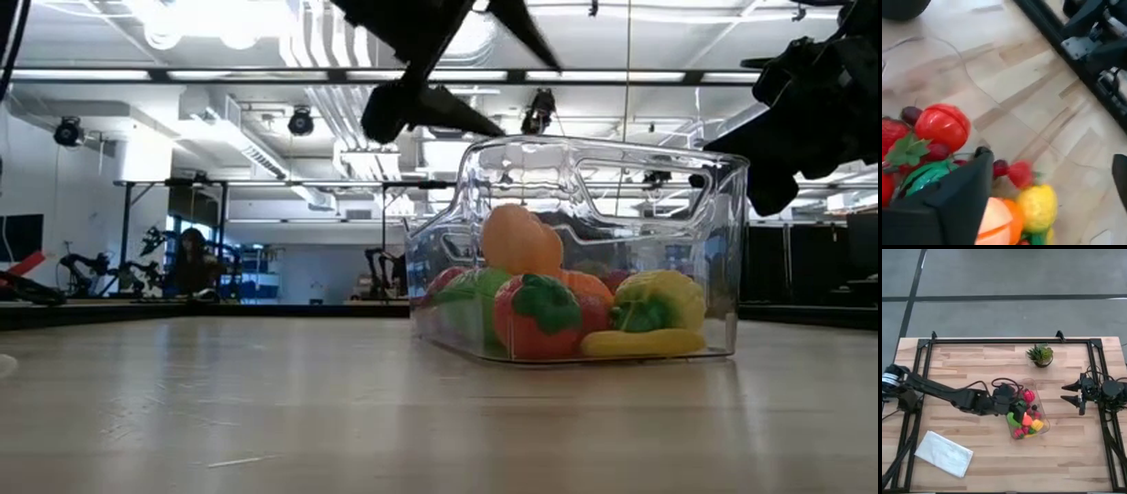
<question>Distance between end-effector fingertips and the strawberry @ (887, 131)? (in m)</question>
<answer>0.173</answer>
